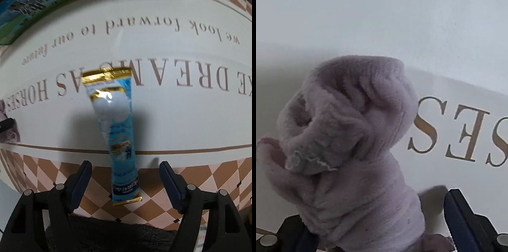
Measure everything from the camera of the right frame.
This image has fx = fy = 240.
Let me know the depth of the surface at [444, 10]. Give it in centimeters. Roughly is fine.
Answer: 9 cm
Compute the depth of the surface at [476, 179] in camera coordinates. Give it in centimeters. Roughly is fine.
Answer: 12 cm
Judge whether the surface at [448, 47] lies more than 4 cm away from the camera. (Y/N)
Answer: Y
What depth does the camera see the surface at [442, 182] at in centimeters? Roughly is fine.
Answer: 12 cm
How far is the surface at [339, 241] from me, looking through this camera in centimeters? Roughly is fine.
Answer: 8 cm
What is the distance between the camera and the surface at [374, 48] in centimeters? Roughly is fine.
Answer: 10 cm
